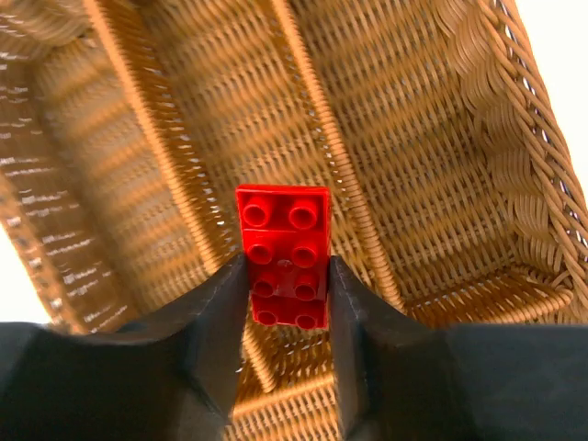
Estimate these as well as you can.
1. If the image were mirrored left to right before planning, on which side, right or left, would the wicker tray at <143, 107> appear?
Right.
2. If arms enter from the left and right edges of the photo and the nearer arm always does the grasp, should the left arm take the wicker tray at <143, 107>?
Yes.
